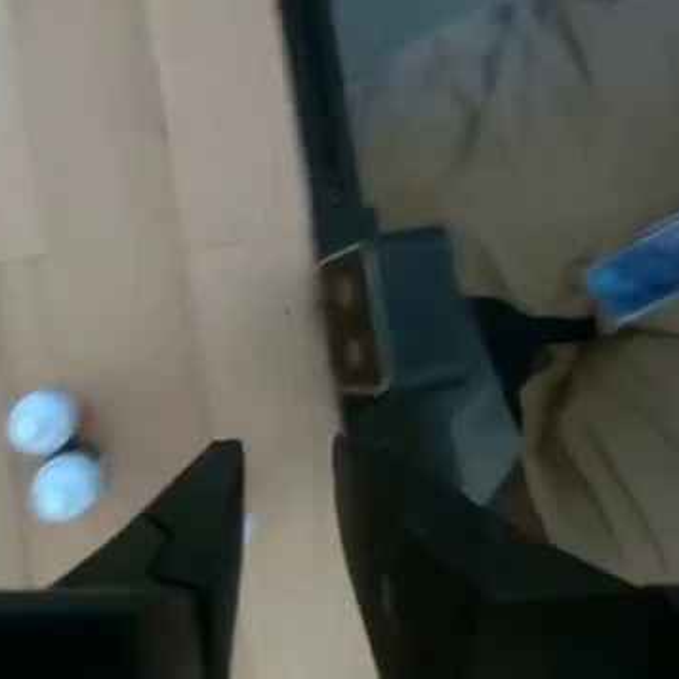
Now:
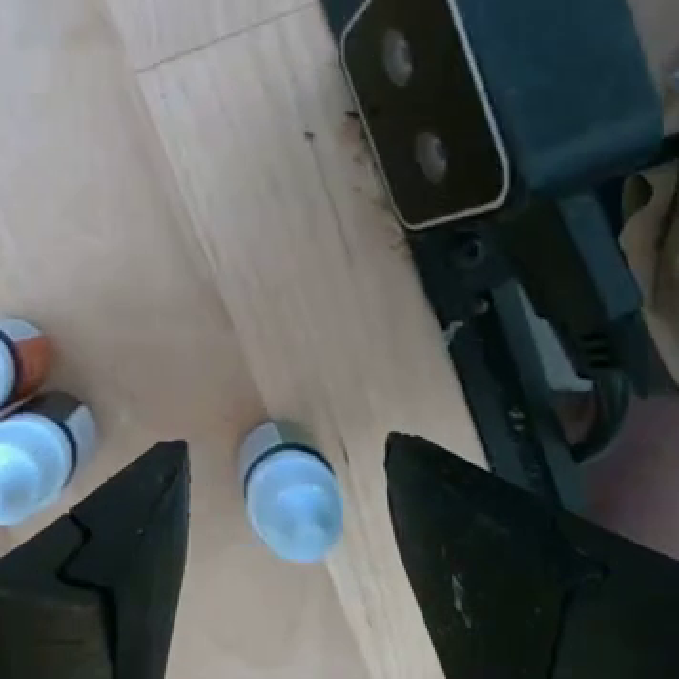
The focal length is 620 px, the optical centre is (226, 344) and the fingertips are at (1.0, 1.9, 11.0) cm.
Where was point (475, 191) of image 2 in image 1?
[371, 382]
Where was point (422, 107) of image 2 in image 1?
[354, 324]
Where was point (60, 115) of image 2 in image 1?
[134, 262]
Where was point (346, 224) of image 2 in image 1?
[298, 373]
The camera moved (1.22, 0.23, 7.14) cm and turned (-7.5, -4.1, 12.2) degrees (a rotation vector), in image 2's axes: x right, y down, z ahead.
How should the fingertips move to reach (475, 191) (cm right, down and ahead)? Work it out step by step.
Same point in image 1: (371, 382)
Lens distortion: small
Corrected for the turn = (371, 382) rotated by (7.5, 4.1, -12.2) degrees = (415, 264)
Shift in y = 264 - 191 = 73 px
Pixels from centre = 264 - 344 = -80 px
Depth = (focal length × move down - pixels from centre × move ahead) / shift = (620 × 0.23 - (-80) × 7.14) / 73 = (142.6 - (-571.2)) / 73 = 713.8 / 73 = 9.8 cm
Right of the camera = (x - centre x) × depth / focal length = (475 - 226) × 9.8 / 620 = 3.9 cm
Down from the camera = (y - centre y) × depth / focal length = (191 - 344) × 9.8 / 620 = -2.4 cm
Offset = (right, down, depth) - fingertips = (3.9, -2.4, 9.8) - (1.0, 1.9, 11.0) = (2.9, -4.3, -1.2) cm
Would the fingertips close on that exact spot? no
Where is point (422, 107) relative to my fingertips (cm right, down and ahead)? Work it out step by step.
Same point in image 1: (354, 324)
Lens distortion: small
Corrected for the turn = (354, 324) rotated by (7.5, 4.1, -12.2) degrees = (387, 209)
Shift in y = 209 - 107 = 102 px
Pixels from centre = 209 - 344 = -135 px
Depth = (focal length × move down - pixels from centre × move ahead) / shift = (620 × 0.23 - (-135) × 7.14) / 102 = (142.6 - (-963.9)) / 102 = 1106.5 / 102 = 10.8 cm
Right of the camera = (x - centre x) × depth / focal length = (422 - 226) × 10.8 / 620 = 3.4 cm
Down from the camera = (y - centre y) × depth / focal length = (107 - 344) × 10.8 / 620 = -4.1 cm
Offset = (right, down, depth) - fingertips = (3.4, -4.1, 10.8) - (1.0, 1.9, 11.0) = (2.4, -6.0, -0.2) cm
Would the fingertips close on that exact spot? no
